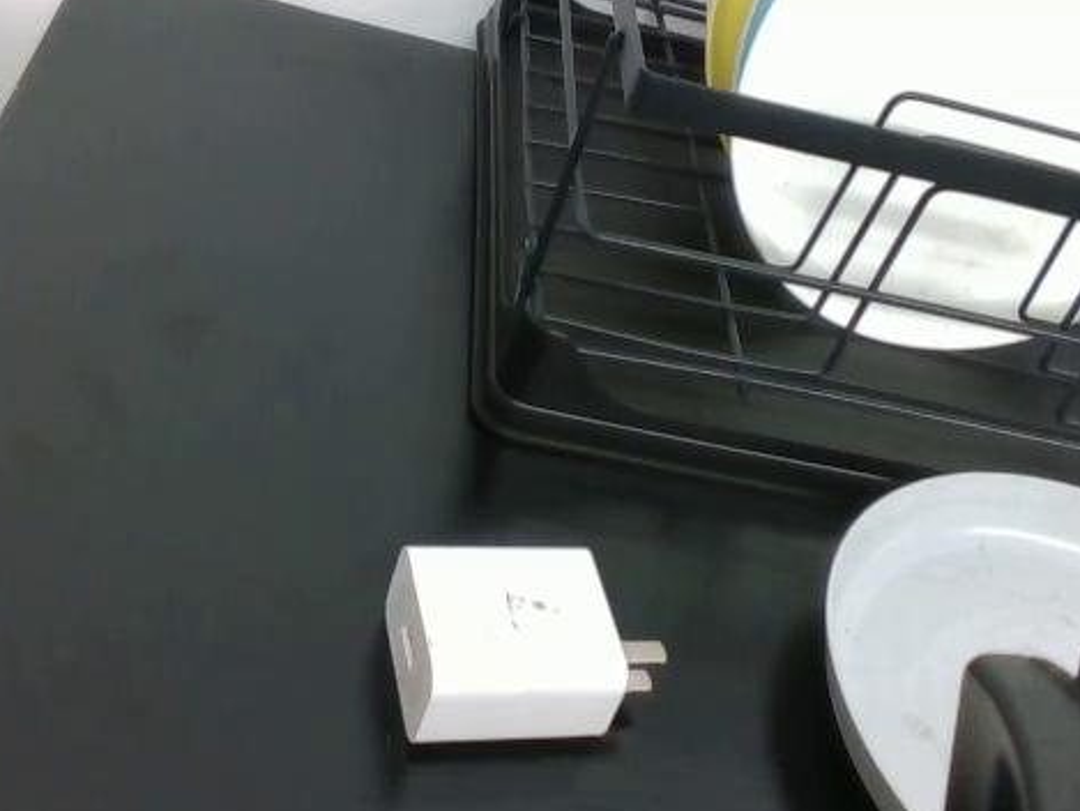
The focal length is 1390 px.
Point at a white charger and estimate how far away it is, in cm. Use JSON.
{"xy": [505, 643], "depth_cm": 36.4}
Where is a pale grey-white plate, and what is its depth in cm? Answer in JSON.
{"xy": [1051, 627], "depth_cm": 46.2}
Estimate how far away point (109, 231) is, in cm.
50.3
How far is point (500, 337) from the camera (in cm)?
47.4
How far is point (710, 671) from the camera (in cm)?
41.4
